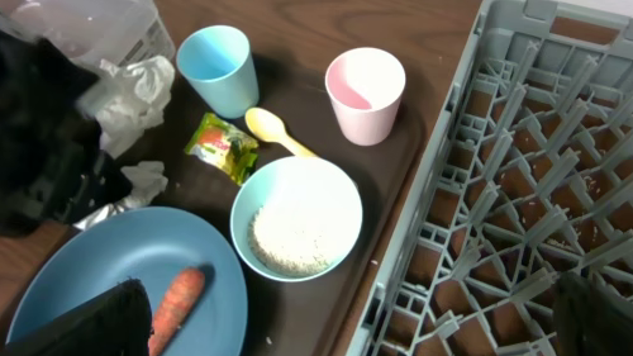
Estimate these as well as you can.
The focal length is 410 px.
If only the left half of the picture were blacked out, would the carrot be mostly blacked out too? yes
The carrot would end up on which side, left or right, if the picture were turned through 360°? left
